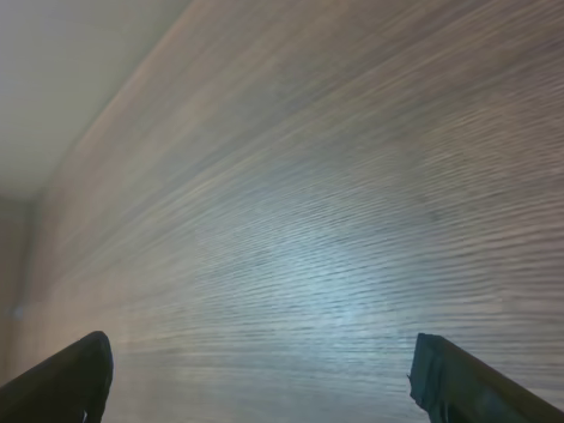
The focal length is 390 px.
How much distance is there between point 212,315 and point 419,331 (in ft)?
0.559

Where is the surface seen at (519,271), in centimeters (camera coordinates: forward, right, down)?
(15.9, 9.5, 2.4)

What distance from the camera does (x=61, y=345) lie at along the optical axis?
22.25 inches

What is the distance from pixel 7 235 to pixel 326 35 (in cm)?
94.7

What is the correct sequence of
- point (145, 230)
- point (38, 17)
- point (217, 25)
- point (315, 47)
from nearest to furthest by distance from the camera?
point (315, 47) → point (217, 25) → point (145, 230) → point (38, 17)

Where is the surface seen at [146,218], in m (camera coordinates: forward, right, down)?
(0.427, -0.151, 0.008)

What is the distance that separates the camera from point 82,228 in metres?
0.596

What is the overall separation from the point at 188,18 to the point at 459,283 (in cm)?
41.7

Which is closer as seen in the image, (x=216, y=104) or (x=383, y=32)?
(x=383, y=32)

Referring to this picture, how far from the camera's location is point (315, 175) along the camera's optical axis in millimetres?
250

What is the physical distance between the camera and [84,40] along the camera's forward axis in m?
0.506

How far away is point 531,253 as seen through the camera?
0.515 feet

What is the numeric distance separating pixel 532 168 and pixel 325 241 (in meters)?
0.112

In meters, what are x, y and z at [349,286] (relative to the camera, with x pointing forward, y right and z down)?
(0.216, 0.037, 0.042)

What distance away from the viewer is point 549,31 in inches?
6.57

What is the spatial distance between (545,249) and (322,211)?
11.7cm

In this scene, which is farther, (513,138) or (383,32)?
(383,32)

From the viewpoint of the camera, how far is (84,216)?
0.598 meters

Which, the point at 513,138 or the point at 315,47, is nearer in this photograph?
the point at 513,138

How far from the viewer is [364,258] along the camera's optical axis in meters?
0.213

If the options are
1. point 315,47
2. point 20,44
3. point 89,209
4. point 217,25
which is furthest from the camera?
point 89,209

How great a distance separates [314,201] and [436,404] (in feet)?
0.553

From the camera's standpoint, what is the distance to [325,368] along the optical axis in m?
0.218
